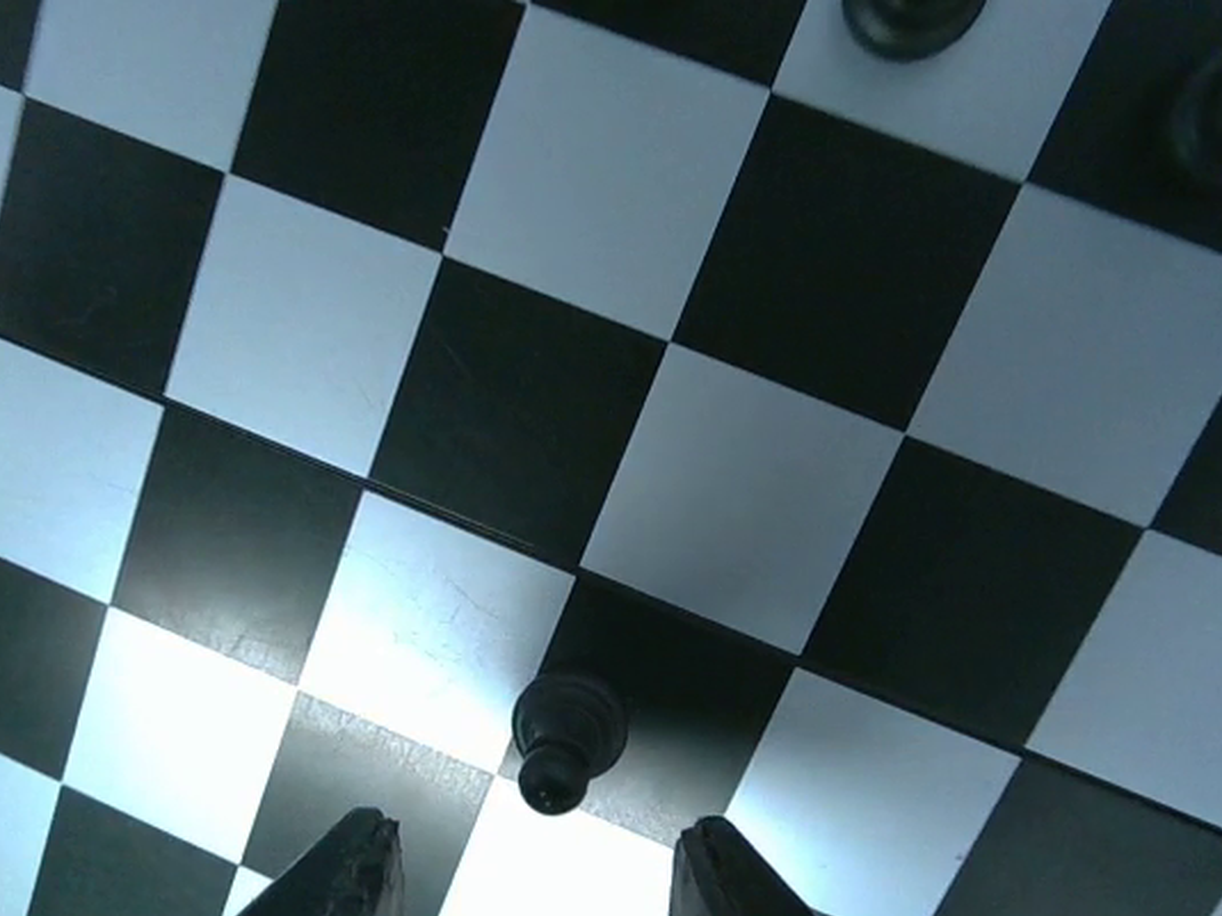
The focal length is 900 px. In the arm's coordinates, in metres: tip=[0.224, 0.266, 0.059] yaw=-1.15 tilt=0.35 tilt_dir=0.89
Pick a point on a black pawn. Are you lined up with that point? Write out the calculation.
Black pawn: at (567, 709)
Where the gripper would land: (559, 812)
Error right in the image ≈ -0.001 m
Error up in the image ≈ 0.007 m
Image right, in the arm's axes = (cos(yaw), sin(yaw)) = (cos(-1.15), sin(-1.15)) = (0.408, -0.913)
Image up, in the arm's axes = (-sin(yaw), cos(yaw)) = (0.913, 0.408)
Move = error right × image right + error up × image up = -0.001 × (0.408, -0.913) + 0.007 × (0.913, 0.408) = (0.006, 0.004) m
Goal = tip + move = (0.224, 0.266) + (0.006, 0.004) = (0.230, 0.270) m
Length of the move = √(0.006² + 0.004²) = 0.007 m
Lined up (within 0.02 m)? 0.007 < 0.02, so yes
